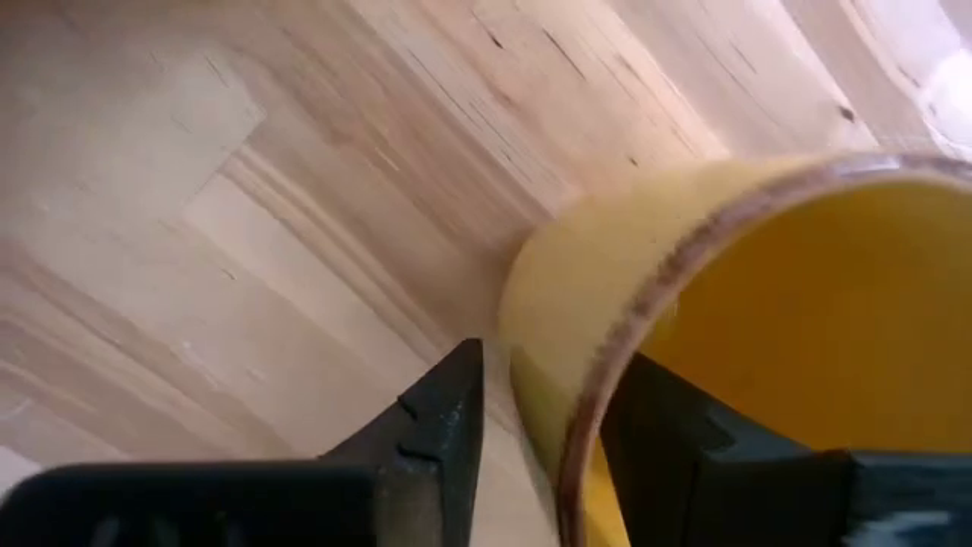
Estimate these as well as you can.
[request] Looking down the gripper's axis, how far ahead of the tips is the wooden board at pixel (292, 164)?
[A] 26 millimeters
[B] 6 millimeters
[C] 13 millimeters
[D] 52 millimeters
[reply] [D] 52 millimeters
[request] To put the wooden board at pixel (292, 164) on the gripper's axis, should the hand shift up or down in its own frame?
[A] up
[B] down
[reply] [A] up
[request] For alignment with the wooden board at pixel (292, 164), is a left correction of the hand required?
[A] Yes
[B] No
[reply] [A] Yes
